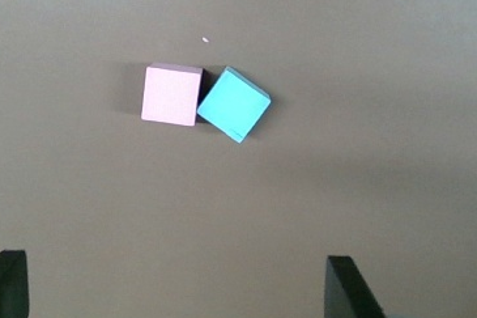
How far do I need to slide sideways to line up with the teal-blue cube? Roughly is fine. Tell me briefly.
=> Roughly 0.04 m to the right.
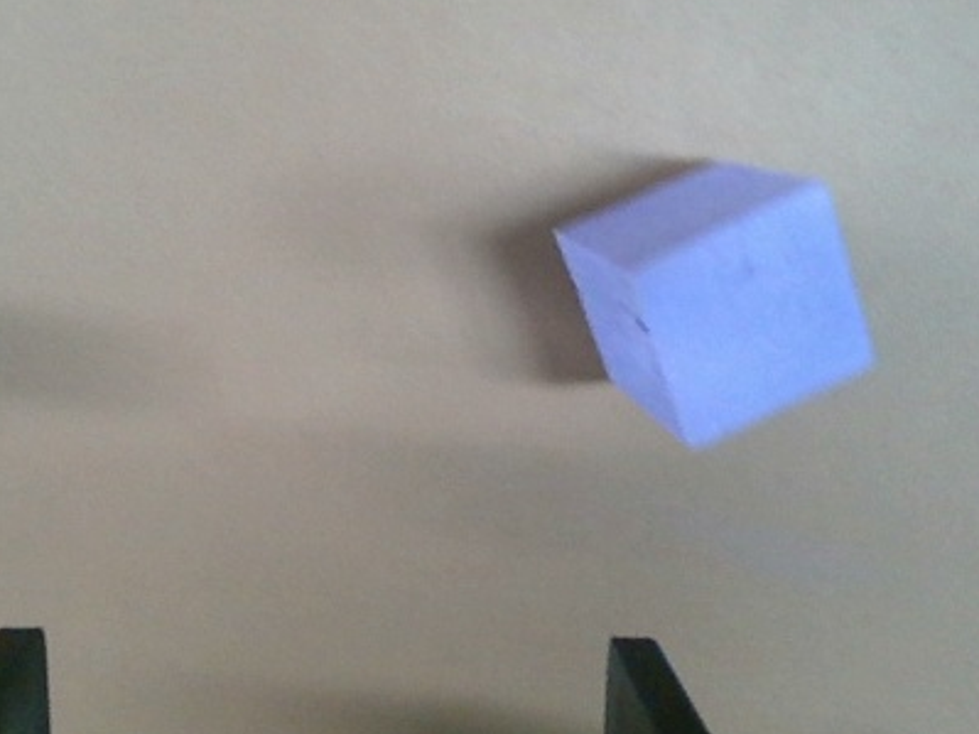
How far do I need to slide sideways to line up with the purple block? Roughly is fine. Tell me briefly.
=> Roughly 0.10 m to the right.
